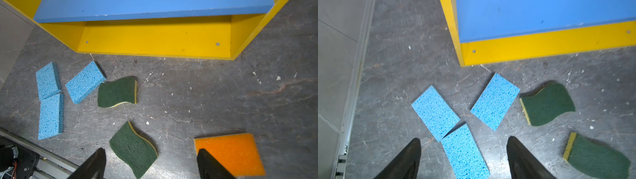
Q: how far are the fingertips from the thin light-blue rectangular sponges at (x=464, y=157)? (in mm) Just the number.
=> 234
